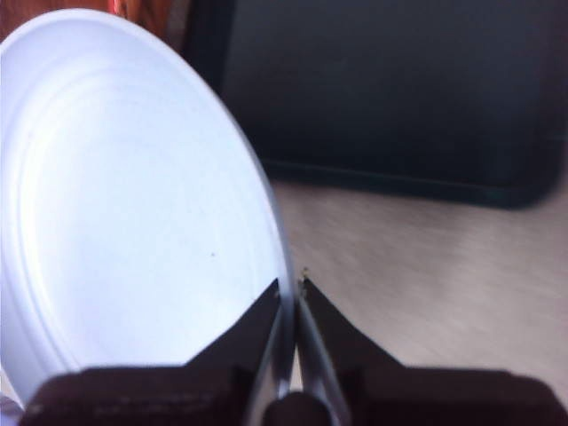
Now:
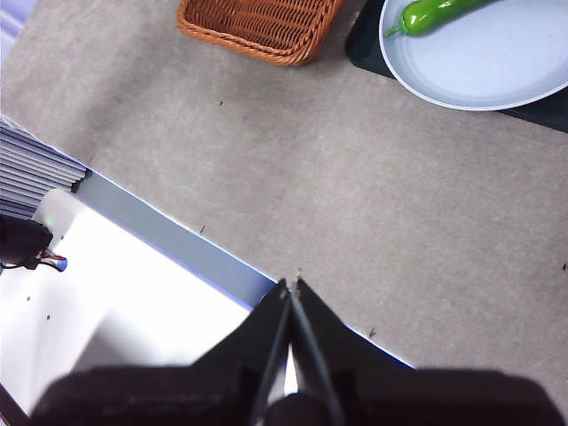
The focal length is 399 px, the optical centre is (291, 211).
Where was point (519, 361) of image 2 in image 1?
out of view
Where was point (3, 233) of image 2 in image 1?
out of view
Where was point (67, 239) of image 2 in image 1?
out of view
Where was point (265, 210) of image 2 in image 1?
hidden
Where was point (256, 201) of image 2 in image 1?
hidden
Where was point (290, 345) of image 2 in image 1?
on the gripper
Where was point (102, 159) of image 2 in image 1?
out of view
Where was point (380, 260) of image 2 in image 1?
out of view
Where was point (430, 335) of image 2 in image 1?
out of view
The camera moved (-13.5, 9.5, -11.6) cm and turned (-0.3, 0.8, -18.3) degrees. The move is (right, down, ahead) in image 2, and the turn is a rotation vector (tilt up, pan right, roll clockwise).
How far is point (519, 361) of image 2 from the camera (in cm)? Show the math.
Match in image 1: out of view, so can't triangulate
Depth ≈ 31.2 cm
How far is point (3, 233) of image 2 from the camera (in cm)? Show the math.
Match in image 1: out of view, so can't triangulate
Depth ≈ 51.0 cm
